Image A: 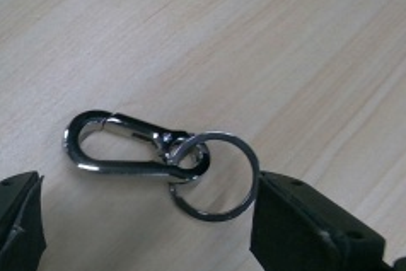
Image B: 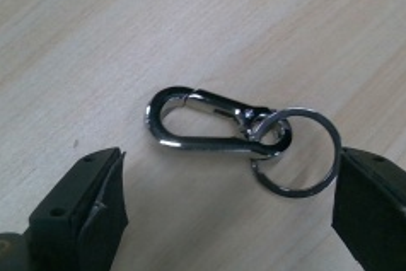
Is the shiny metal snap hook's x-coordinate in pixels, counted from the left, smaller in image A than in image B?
Yes.

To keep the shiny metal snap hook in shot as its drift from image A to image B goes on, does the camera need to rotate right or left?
Right.

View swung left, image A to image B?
Yes.

